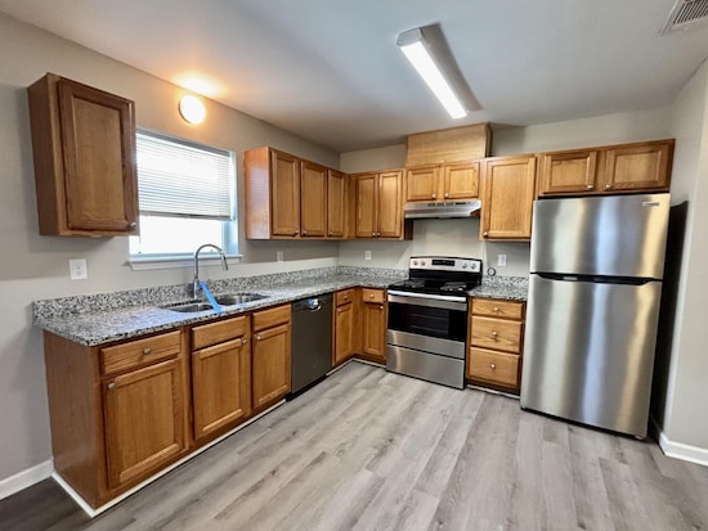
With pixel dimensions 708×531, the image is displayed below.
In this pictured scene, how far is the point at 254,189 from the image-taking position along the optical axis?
3.09 meters

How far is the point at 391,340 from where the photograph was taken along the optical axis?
3.54 metres

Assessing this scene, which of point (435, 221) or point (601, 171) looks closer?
point (601, 171)

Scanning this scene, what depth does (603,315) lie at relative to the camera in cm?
254

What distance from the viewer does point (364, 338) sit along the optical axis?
12.4 feet

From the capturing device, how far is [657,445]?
2448 mm

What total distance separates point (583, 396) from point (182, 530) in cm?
280

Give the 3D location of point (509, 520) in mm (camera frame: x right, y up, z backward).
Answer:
(786, -1303, -1730)

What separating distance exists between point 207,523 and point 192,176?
2.38 m

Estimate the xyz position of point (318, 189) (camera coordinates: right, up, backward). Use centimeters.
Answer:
(-39, 81, -363)

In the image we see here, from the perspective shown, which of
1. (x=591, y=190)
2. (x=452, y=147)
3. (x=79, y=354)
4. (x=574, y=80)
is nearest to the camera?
(x=79, y=354)

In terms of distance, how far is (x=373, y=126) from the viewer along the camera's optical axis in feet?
11.5

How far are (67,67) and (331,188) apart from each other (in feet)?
7.78

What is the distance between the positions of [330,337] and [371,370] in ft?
2.15

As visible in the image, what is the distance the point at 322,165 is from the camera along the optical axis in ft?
12.8

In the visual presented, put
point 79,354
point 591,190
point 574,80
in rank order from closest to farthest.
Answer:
point 79,354, point 574,80, point 591,190

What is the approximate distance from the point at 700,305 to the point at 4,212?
4163 mm

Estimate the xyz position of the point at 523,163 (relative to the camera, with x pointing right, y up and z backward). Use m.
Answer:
(1.54, 0.93, -3.19)

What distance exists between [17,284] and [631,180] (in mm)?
4290

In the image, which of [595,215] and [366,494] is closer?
[366,494]

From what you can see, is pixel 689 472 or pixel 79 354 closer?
pixel 79 354

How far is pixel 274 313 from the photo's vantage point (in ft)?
8.73

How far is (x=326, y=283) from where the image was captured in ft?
12.2
